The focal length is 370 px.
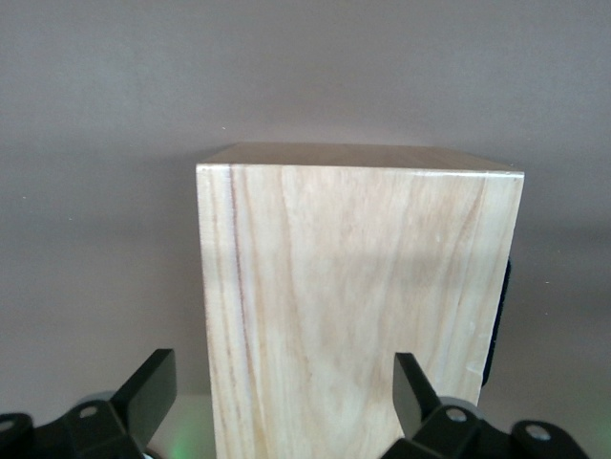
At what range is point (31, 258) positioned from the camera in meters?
0.538

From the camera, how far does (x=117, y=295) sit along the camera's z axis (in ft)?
1.823

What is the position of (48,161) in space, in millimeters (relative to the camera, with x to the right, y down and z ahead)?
(-351, -98, 495)

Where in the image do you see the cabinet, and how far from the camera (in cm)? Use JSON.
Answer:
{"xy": [363, 306], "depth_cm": 32.4}

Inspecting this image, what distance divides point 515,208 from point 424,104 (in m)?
0.227

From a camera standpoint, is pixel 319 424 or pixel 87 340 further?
pixel 87 340

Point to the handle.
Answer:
(496, 326)

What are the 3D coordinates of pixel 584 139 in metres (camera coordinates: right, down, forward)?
(0.363, -0.124, 0.482)

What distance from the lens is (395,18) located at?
1.444 feet

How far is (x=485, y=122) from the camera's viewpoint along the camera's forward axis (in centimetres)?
47.6

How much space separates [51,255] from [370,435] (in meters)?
0.500

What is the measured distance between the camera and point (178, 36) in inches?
17.61

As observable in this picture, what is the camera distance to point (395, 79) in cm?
46.1

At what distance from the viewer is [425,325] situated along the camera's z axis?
12.98 inches

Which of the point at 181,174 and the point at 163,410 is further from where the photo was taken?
the point at 181,174

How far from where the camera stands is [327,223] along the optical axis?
11.82 inches

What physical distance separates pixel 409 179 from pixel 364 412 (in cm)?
23.0

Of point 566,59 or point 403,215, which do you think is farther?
point 566,59

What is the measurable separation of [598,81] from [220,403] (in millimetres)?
581
